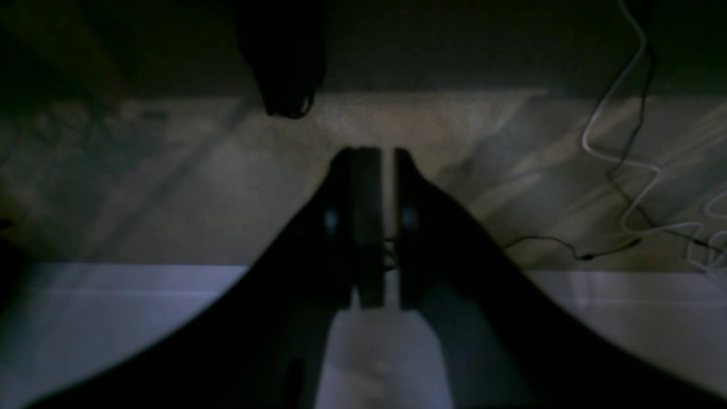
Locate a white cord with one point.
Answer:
[659, 170]

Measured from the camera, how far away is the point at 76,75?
2.345 ft

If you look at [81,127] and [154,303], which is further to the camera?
[154,303]

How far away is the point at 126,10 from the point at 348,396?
97.9 centimetres

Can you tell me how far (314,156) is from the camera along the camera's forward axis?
0.82 m

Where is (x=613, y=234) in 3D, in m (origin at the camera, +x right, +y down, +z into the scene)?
(0.667, 0.079, 0.966)

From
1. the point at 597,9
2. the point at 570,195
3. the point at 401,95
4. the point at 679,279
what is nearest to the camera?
the point at 597,9

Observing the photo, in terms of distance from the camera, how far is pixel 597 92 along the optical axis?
0.65 m

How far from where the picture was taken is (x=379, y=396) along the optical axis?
3.333ft

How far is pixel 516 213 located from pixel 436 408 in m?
0.56

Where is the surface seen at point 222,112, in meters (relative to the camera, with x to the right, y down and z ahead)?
(-0.272, -0.180, 0.752)

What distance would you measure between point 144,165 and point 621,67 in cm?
98.1

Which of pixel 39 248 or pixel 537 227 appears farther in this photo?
pixel 39 248

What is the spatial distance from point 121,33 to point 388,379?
0.98 metres

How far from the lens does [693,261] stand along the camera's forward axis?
104.1cm

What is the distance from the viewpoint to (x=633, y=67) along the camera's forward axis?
604 millimetres

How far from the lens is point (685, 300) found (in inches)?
41.50

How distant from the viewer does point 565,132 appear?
28.35 inches
